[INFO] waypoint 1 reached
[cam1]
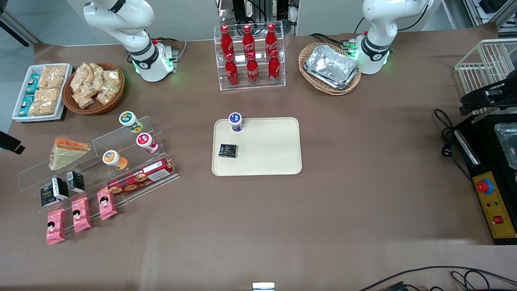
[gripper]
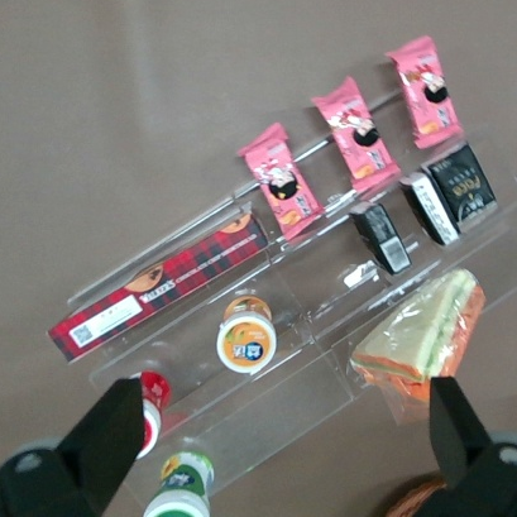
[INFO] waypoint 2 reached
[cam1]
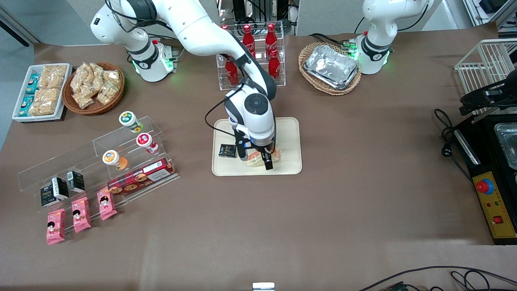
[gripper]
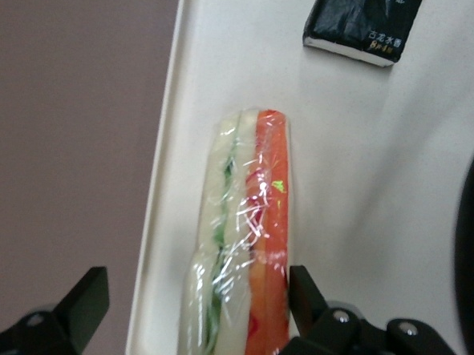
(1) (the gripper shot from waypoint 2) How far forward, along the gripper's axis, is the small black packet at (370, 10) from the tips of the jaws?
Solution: 23 millimetres
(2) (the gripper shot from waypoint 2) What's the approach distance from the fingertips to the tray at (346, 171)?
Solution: 54 millimetres
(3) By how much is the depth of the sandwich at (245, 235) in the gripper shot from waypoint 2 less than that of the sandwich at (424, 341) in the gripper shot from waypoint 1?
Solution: 251 millimetres
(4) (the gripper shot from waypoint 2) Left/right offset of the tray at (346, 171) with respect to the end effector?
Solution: 92 millimetres right
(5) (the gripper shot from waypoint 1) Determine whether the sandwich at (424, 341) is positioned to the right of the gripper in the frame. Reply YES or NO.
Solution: YES
